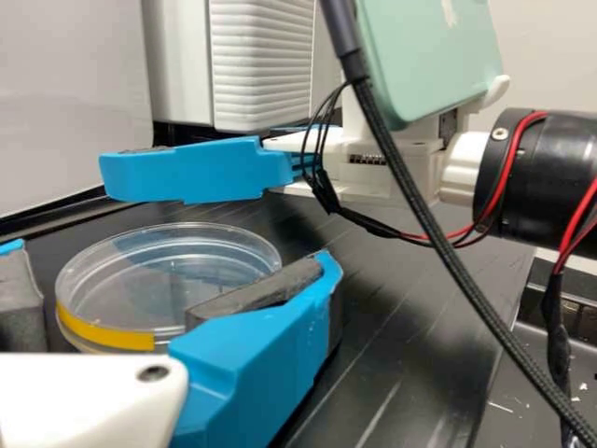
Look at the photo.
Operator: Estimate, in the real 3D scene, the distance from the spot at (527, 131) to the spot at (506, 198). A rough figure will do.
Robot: About 0.03m, straight-line.
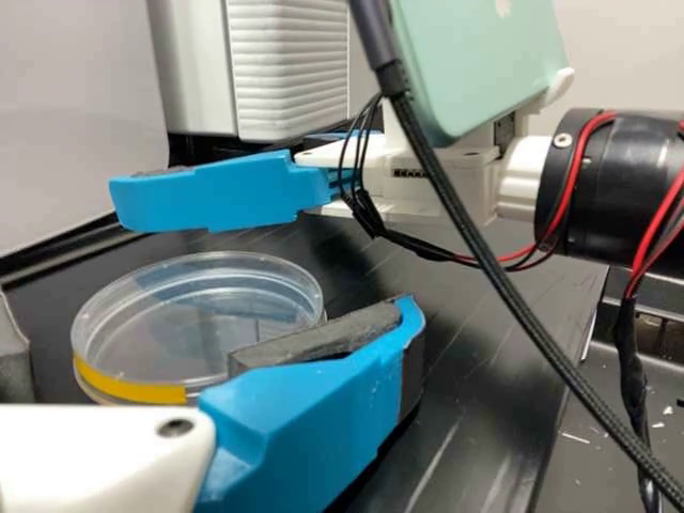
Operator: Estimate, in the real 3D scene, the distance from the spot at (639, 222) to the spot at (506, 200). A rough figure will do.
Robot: About 0.04m, straight-line.
